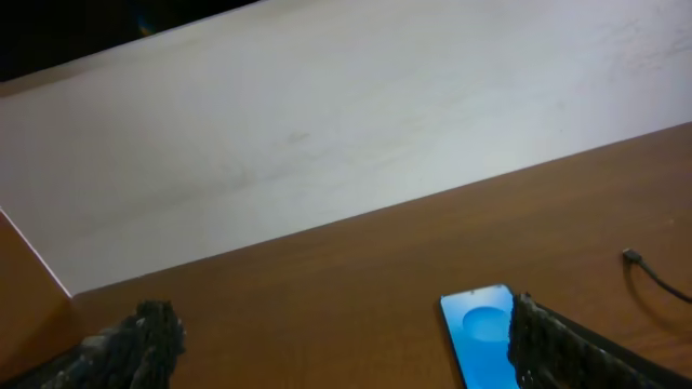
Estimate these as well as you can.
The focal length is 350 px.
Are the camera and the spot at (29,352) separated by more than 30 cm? yes
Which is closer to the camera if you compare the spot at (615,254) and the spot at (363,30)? the spot at (615,254)
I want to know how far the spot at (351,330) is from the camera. 39.5 cm
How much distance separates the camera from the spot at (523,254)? 42.8 cm
